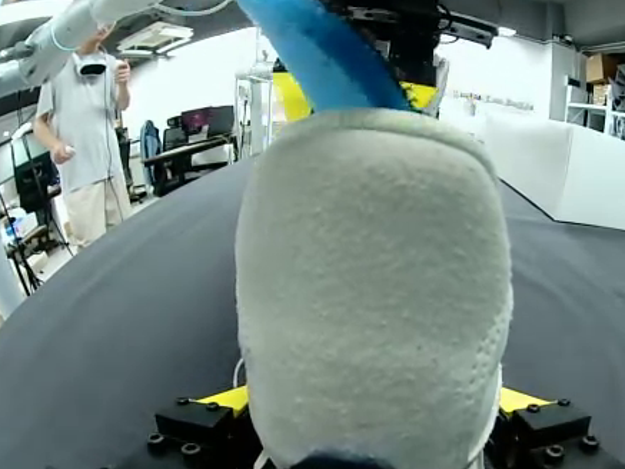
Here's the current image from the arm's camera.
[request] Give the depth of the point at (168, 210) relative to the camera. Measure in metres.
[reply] The point at (168, 210) appears at a camera distance of 0.457 m.
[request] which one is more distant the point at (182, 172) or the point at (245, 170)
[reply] Depth comparison of the point at (182, 172) and the point at (245, 170): the farther is the point at (182, 172).
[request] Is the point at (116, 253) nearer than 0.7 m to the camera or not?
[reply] yes
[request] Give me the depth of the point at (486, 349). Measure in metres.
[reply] The point at (486, 349) is at a depth of 0.052 m.
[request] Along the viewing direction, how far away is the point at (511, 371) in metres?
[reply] The scene depth at the point at (511, 371) is 0.122 m.
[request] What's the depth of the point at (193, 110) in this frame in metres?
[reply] The image puts the point at (193, 110) at a depth of 4.581 m.
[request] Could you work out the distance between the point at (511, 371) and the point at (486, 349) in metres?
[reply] The distance separating the point at (511, 371) and the point at (486, 349) is roughly 0.108 m.
